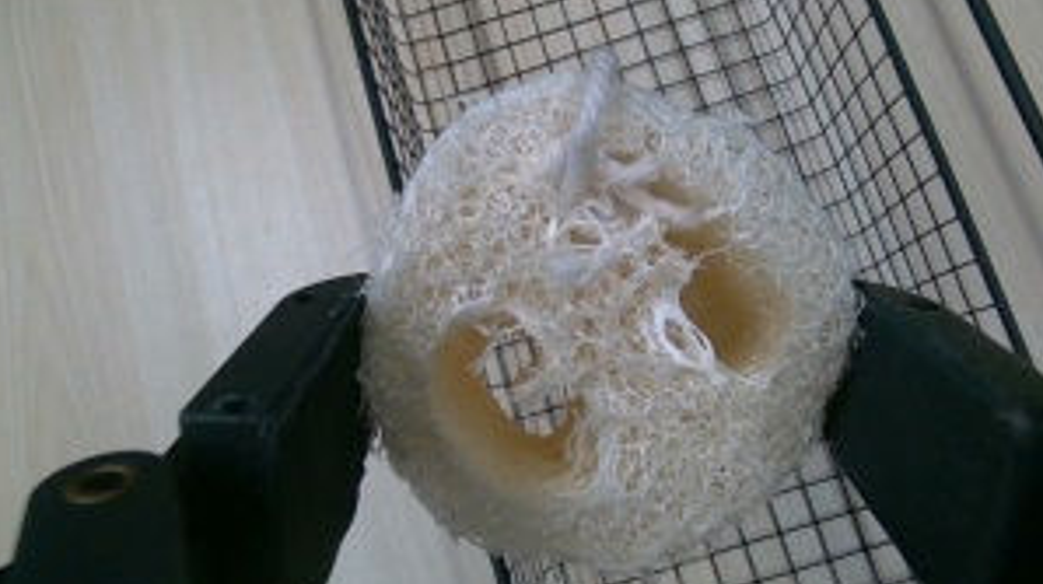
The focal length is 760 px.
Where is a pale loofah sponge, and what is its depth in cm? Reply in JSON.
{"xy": [614, 246], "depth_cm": 7.6}
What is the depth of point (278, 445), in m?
0.066
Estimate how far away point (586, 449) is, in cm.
8.0
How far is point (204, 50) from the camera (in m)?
0.322
